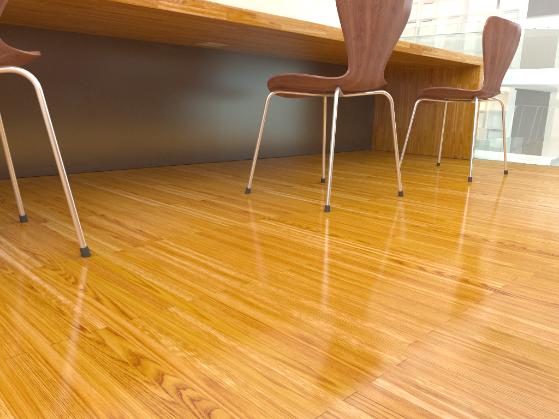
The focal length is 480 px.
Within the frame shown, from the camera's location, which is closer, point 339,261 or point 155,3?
point 339,261

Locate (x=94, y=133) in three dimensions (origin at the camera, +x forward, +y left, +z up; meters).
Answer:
(2.03, 0.77, 0.32)

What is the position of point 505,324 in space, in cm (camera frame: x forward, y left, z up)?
(72, -34, -17)

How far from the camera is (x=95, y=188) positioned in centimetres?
169

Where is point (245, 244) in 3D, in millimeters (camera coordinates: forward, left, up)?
(1088, 75, -78)

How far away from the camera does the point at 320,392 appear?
54 centimetres

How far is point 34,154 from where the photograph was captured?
6.16ft

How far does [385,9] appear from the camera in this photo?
146 cm

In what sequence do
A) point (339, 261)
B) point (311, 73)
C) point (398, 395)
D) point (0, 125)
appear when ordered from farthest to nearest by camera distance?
point (311, 73)
point (0, 125)
point (339, 261)
point (398, 395)

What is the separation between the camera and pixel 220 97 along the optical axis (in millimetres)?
2452

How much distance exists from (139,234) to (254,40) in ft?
3.83

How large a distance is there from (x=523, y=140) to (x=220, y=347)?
277 centimetres

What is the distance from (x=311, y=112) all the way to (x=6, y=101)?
5.54 ft

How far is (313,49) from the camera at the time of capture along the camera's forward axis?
2.28 m

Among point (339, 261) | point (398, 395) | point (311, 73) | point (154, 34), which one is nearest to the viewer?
point (398, 395)

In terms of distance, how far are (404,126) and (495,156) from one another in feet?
1.99

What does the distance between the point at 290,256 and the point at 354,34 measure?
0.76 metres

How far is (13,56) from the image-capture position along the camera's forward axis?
87 centimetres

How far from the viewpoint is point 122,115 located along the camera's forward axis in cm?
210

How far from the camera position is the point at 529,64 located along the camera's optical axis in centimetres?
279

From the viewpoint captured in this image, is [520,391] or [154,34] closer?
[520,391]

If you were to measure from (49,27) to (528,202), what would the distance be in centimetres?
183

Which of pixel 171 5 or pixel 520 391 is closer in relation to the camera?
pixel 520 391
